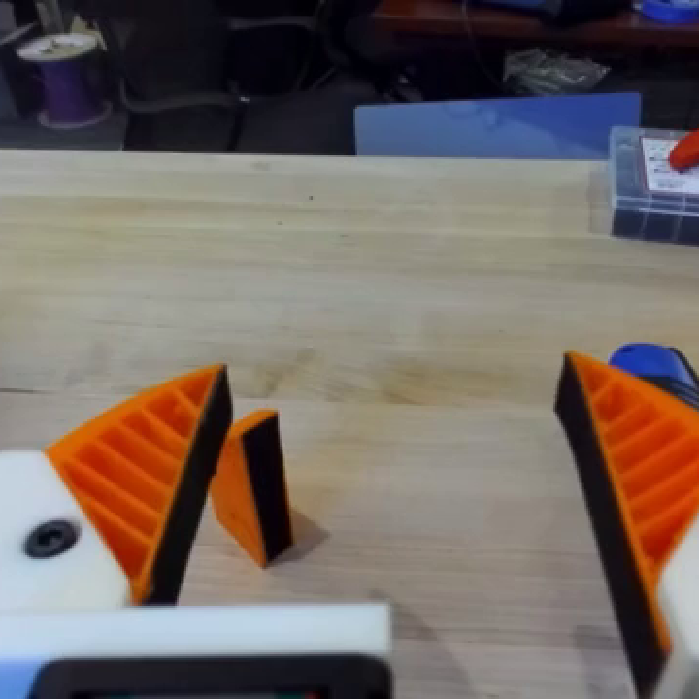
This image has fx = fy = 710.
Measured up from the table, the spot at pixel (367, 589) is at 0 centimeters.
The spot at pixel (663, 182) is 4 centimeters above the table.
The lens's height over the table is 29 centimeters.
